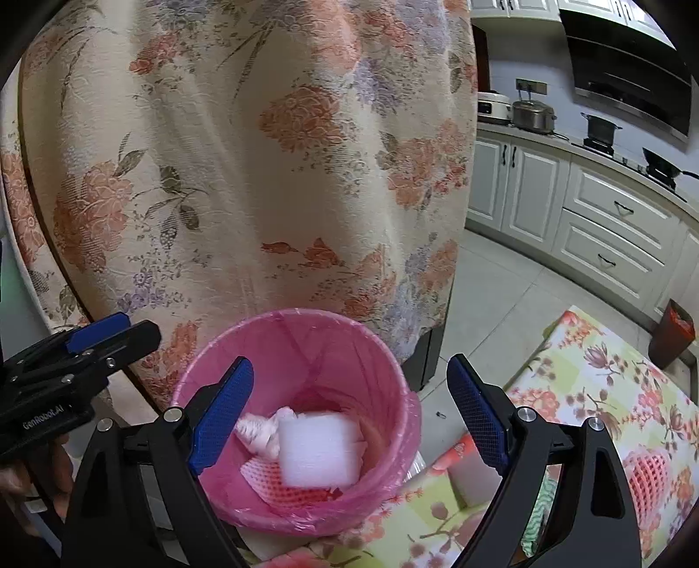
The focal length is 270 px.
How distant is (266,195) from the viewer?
266 mm

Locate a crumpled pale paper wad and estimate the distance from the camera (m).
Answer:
(262, 433), 0.287 m

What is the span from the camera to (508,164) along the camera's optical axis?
1292mm

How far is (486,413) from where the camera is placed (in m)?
0.076

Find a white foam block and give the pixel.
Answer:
(317, 450)

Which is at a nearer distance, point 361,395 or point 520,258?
point 361,395

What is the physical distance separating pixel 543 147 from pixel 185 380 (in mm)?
1723

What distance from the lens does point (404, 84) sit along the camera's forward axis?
275 millimetres

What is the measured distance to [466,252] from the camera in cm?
160.6

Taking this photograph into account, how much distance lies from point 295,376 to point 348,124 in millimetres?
335

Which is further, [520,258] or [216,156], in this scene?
[520,258]

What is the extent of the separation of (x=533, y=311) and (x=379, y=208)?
48.20 inches

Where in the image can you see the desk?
(612, 385)

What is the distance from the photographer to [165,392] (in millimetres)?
238

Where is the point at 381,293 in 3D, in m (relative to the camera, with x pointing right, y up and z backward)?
(0.043, -0.006, -0.381)

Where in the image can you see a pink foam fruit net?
[297,490]

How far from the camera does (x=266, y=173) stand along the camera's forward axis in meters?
0.251

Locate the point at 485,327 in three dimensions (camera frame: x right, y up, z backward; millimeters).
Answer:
(616, -175, -1120)

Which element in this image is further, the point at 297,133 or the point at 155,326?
the point at 297,133

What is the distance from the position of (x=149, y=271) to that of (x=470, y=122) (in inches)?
20.87

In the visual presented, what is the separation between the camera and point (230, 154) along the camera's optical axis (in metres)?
0.225
